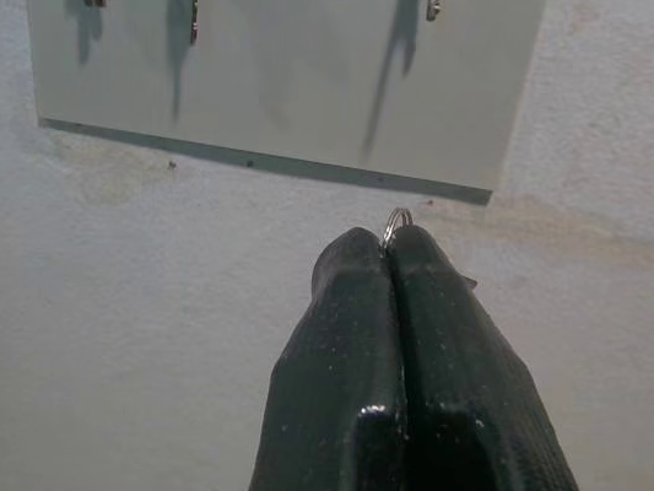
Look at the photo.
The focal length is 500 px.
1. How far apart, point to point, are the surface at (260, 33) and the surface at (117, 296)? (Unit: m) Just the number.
0.230
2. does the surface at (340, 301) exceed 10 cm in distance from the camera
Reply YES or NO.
NO
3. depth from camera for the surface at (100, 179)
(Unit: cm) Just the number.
34.9
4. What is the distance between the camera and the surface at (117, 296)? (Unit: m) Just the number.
0.391
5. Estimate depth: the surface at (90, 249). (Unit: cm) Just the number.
37.7
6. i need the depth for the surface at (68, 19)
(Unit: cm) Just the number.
30.1
